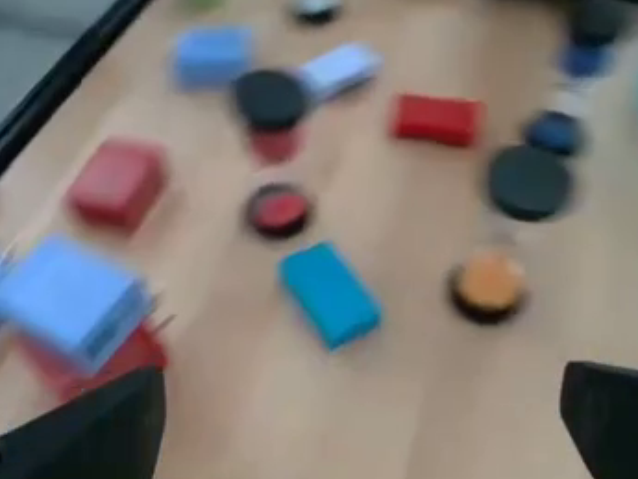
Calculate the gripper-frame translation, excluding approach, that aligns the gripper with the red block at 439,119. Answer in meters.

0.078 m to the right and 0.018 m up

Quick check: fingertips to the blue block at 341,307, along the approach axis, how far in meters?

around 0.224 m

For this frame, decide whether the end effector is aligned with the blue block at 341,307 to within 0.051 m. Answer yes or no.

no

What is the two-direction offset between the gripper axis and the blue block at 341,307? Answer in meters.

0.003 m to the right and 0.075 m down

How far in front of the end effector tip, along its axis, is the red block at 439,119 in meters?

around 0.359 m

